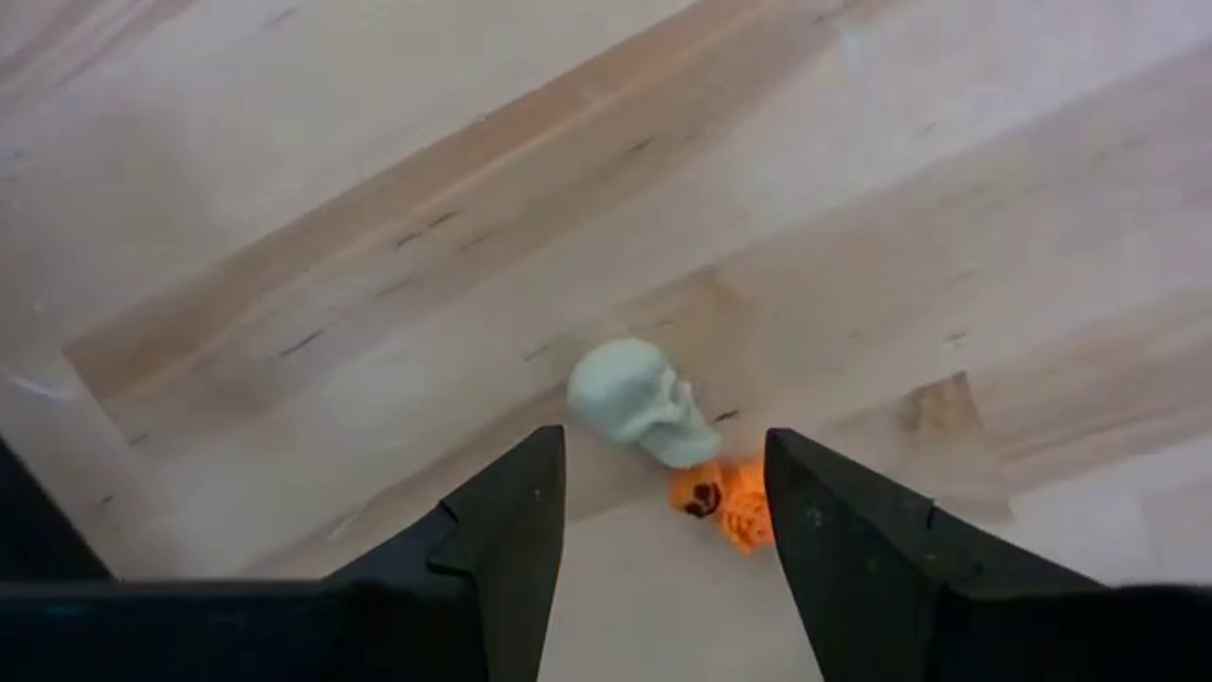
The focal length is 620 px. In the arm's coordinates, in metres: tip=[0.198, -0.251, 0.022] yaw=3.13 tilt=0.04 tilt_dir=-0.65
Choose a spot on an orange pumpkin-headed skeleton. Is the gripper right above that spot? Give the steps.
Orange pumpkin-headed skeleton: at (716, 491)
Where the gripper would land: (664, 422)
Error right in the picture ≈ 0.012 m
Error up in the picture ≈ -0.020 m
Picture right, in the arm's axes = (cos(yaw), sin(yaw)) = (cos(3.13), sin(3.13)) = (-1.000, 0.012)
Picture up, in the arm's axes = (-sin(yaw), cos(yaw)) = (-0.012, -1.000)
Move = error right · picture right + error up · picture up = 0.012 · (-1.000, 0.012) + (-0.020) · (-0.012, -1.000) = (-0.012, 0.020) m
New position = tip + move = (0.198, -0.251) + (-0.012, 0.020) = (0.186, -0.231) m
Distance to move = √((-0.012)² + 0.020²) = 0.023 m
Lined up (within 0.02 m)? 0.023 ≥ 0.02, so no
